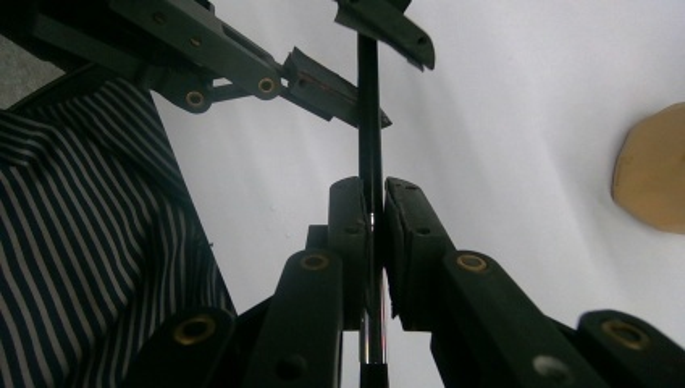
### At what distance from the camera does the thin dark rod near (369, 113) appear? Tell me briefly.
About 10.0 cm.

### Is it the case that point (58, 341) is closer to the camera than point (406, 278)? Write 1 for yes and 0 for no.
0

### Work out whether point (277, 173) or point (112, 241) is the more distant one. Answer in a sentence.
Point (112, 241) is more distant.

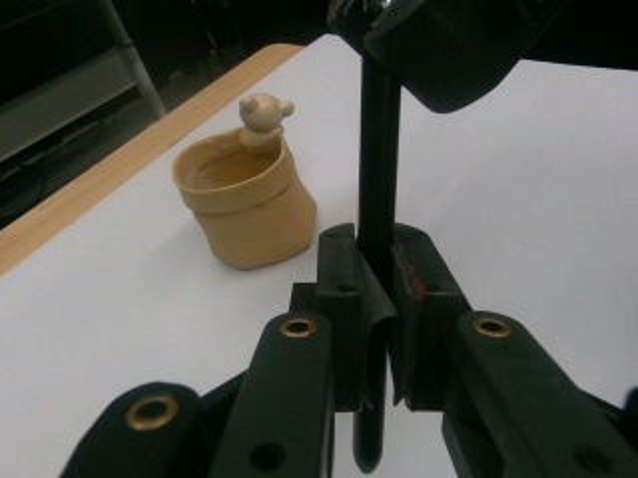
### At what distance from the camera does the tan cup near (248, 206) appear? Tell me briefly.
About 26.9 cm.

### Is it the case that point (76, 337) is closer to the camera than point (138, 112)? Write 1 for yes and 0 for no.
1

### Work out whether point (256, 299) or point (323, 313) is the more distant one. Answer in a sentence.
Point (256, 299) is more distant.

